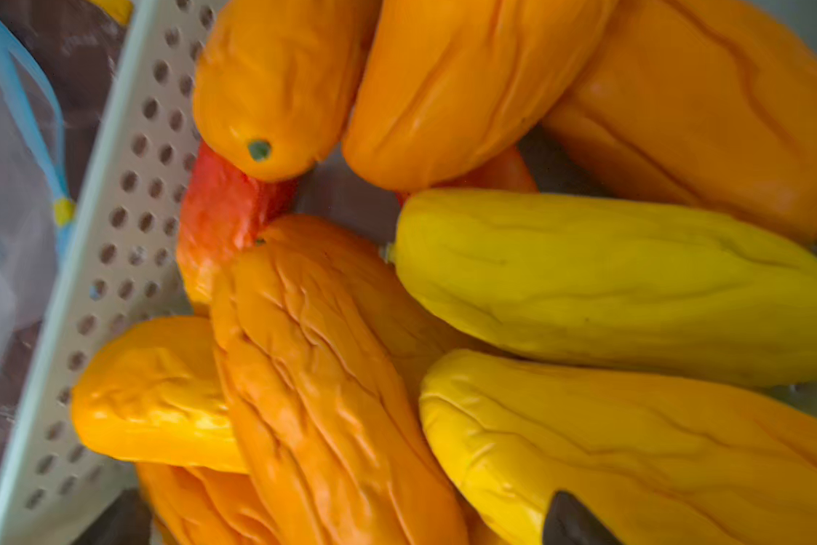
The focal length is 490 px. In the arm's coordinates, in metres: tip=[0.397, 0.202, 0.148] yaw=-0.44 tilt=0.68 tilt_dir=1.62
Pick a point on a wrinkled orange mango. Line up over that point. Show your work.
Wrinkled orange mango: pixel (339, 434)
Spot straight below the gripper: (405, 440)
Offset right in the image ≈ -0.016 m
Offset up in the image ≈ 0.002 m
Image right, in the arm's axes = (cos(yaw), sin(yaw)) = (cos(-0.44), sin(-0.44)) = (0.905, -0.426)
Image up, in the arm's axes = (-sin(yaw), cos(yaw)) = (0.426, 0.905)
Move = offset right × image right + offset up × image up = -0.016 × (0.905, -0.426) + 0.002 × (0.426, 0.905) = (-0.014, 0.009) m
Goal = tip + move = (0.397, 0.202) + (-0.014, 0.009) = (0.383, 0.211) m
Length of the move = √((-0.014)² + 0.009²) = 0.017 m
Already lined up (within 0.02 m)? 0.017 < 0.02, so yes
